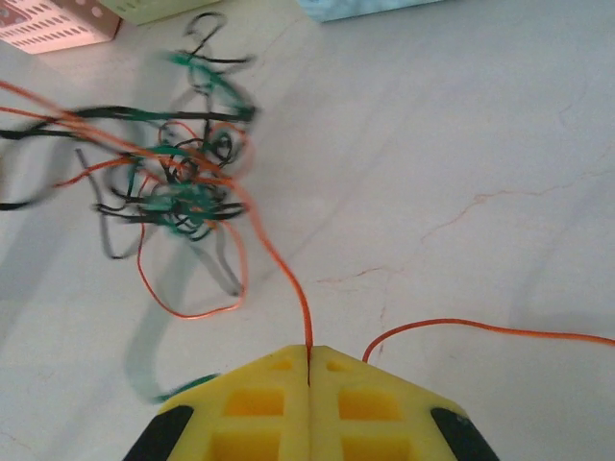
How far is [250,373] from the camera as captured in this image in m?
0.077

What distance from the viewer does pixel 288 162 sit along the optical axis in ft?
0.695

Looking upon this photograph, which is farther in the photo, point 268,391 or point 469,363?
point 469,363

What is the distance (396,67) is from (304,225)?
93mm

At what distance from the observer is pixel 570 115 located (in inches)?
5.70

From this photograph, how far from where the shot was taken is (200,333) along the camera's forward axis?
0.216m

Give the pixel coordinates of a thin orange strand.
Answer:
(306, 327)

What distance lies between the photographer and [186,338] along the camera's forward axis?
0.722ft

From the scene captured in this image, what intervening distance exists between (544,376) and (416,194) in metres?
0.085

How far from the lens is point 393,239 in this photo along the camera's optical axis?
6.69 inches

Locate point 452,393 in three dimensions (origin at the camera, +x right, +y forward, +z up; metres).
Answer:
(0.056, 0.143, -0.062)

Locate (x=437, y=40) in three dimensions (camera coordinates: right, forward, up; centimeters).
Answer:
(6.4, 18.2, 9.2)

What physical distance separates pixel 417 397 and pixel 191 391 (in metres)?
0.041

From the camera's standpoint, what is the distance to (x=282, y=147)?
21.7 centimetres

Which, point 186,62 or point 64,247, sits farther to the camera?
point 64,247

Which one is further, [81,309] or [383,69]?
[81,309]

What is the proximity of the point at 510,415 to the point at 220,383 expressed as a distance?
11.3 centimetres

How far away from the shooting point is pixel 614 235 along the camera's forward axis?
0.424 ft
